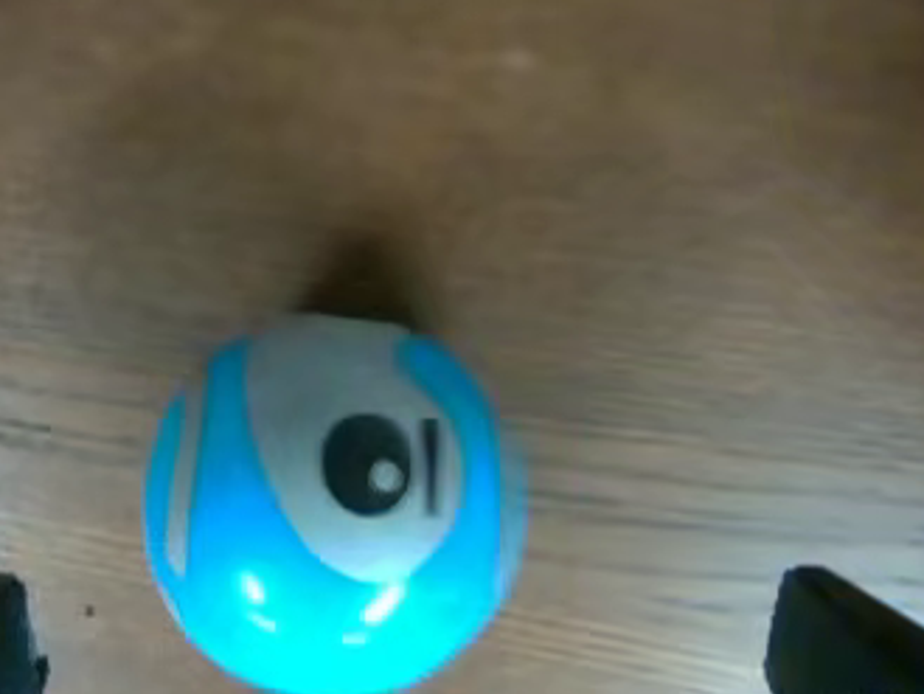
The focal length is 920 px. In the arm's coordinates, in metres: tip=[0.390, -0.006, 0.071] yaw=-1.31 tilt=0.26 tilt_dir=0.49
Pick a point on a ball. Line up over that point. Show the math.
Ball: pixel (332, 495)
Where the gripper would land: (419, 509)
Offset right in the image ≈ -0.011 m
Offset up in the image ≈ 0.002 m
Image right, in the arm's axes = (cos(yaw), sin(yaw)) = (cos(-1.31), sin(-1.31)) = (0.258, -0.966)
Image up, in the arm's axes = (-sin(yaw), cos(yaw)) = (0.966, 0.258)
Move = offset right × image right + offset up × image up = -0.011 × (0.258, -0.966) + 0.002 × (0.966, 0.258) = (-0.001, 0.011) m
New position = tip + move = (0.390, -0.006) + (-0.001, 0.011) = (0.389, 0.005) m
Distance to move = √((-0.001)² + 0.011²) = 0.011 m
Lined up before the move (within 0.02 m)? 0.011 < 0.02, so yes
